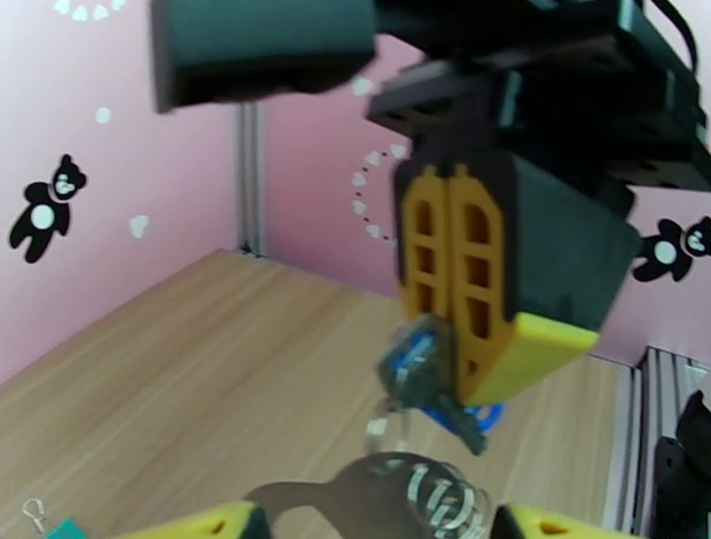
Is point (x=624, y=520) at less than 20 centimetres from the camera?
no
Could you check if point (x=628, y=510) is closer to the camera than 60 centimetres?
yes
What is the distance between the camera and point (x=290, y=225)? [centimeters] Just the number.
89.3
What's the distance to point (x=579, y=367) from the camera position? [centimeters] Just the number.
59.3
Determine whether point (x=444, y=458) is positioned at a distance of less than 30 centimetres from the camera.
no
I'd like to know which is nearer the camera: point (x=46, y=393) or point (x=101, y=454).
point (x=101, y=454)
How far is point (x=290, y=225) away from point (x=444, y=458)? [centimeters] Just the number.
55.1
Now find how far point (x=579, y=367) is from point (x=624, y=520). [centimeters] Just the number.
25.2
